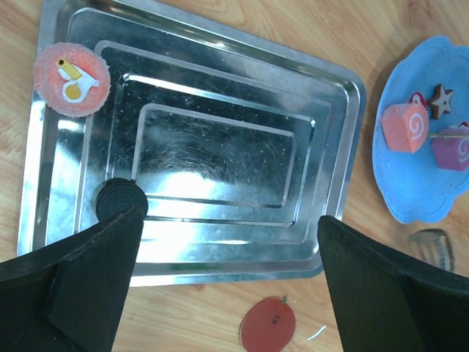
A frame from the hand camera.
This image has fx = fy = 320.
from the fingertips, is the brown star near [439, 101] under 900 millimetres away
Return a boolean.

True

